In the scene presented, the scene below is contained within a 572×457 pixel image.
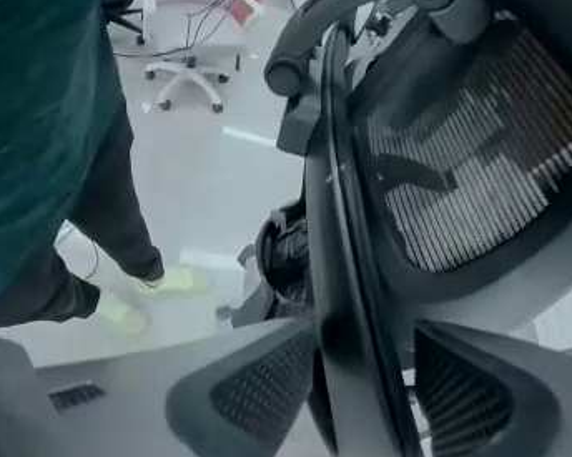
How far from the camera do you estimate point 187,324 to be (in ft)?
3.33

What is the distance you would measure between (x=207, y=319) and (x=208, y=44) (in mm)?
1264

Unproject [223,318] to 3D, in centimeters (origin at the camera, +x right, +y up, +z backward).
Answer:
(-26.2, -36.3, -104.6)

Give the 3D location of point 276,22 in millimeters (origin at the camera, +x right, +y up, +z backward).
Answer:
(-222, 2030, -2095)

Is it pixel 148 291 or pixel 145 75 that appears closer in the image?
pixel 148 291

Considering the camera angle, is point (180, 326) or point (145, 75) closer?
point (180, 326)

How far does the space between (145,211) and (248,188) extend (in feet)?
1.61

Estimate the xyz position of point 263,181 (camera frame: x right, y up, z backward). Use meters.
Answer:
(-0.121, 0.239, -1.324)

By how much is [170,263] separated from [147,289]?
0.14m

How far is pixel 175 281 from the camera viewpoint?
1026 millimetres

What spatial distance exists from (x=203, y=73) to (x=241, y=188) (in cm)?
84.9

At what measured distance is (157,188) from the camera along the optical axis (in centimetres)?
118.5

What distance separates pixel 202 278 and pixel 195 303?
0.341ft

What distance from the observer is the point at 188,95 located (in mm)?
1421

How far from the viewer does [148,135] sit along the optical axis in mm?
1272

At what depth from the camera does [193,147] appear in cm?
130.9

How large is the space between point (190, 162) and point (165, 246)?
17.39 inches

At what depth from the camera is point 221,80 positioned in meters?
1.54

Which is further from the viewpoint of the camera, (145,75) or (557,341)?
(145,75)

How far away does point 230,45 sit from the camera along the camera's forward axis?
3.694 ft

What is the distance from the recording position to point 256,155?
1.38 m
